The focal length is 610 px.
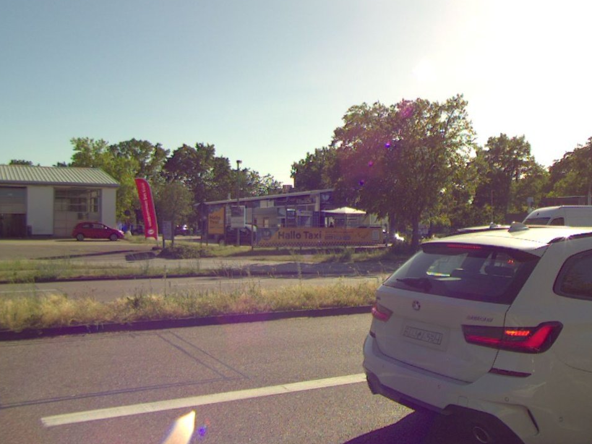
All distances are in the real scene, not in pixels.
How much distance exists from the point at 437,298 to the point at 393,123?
29.3 meters

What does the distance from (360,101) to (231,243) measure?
1041cm

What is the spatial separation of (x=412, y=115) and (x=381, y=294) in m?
29.0

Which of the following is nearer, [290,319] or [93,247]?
[290,319]

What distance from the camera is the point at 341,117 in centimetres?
3333

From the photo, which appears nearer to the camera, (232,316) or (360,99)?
(232,316)

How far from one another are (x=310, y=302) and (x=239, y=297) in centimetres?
115

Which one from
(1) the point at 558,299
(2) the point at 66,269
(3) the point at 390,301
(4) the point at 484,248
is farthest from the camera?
(2) the point at 66,269

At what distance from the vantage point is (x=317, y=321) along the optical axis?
8.96 metres

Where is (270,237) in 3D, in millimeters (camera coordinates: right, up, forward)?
(-1416, -815, 34455)

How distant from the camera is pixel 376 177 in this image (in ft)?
106

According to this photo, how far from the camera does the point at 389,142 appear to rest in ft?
107

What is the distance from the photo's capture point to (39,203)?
53.5m

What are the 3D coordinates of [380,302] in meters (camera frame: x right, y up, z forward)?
(0.59, -0.54, 4.19)

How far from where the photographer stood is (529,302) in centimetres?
336

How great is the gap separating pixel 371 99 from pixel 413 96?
2.54 meters

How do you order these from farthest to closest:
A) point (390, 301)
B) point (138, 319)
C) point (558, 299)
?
point (138, 319)
point (390, 301)
point (558, 299)

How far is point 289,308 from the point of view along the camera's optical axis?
947 cm

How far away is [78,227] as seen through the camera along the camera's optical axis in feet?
162

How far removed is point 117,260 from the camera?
24708 millimetres

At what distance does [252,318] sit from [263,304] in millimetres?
604

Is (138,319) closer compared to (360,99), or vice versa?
(138,319)

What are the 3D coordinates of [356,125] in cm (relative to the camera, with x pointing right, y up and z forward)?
(323, 487, 3192)
